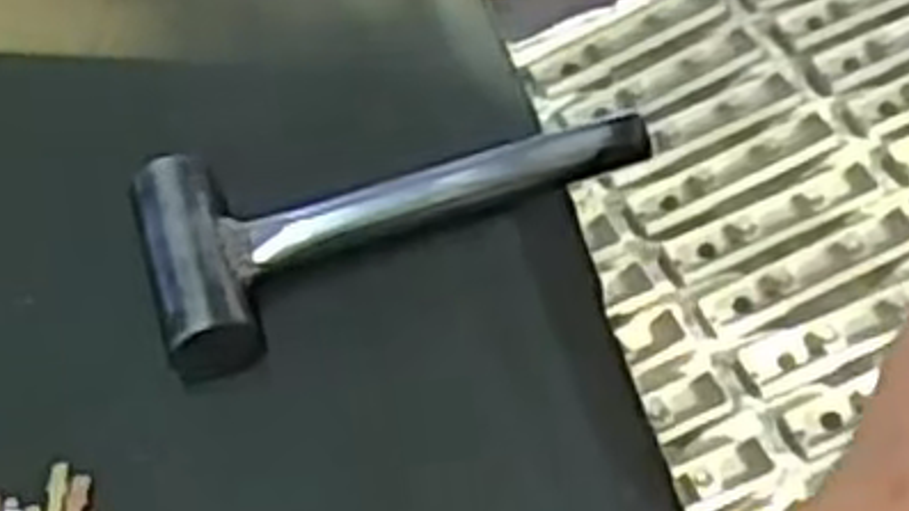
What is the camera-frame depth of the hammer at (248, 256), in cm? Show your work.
Edges: (146, 266), (652, 155)
Physical size across the view ≈ 17.9 cm
Size in the image = √((652 - 146)² + (266 - 155)²) = 518 px
Focal length ≈ 1550 px
Distance = focal length × physical size / size in the image = 1550 × 17.9 / 518 = 53.6 cm
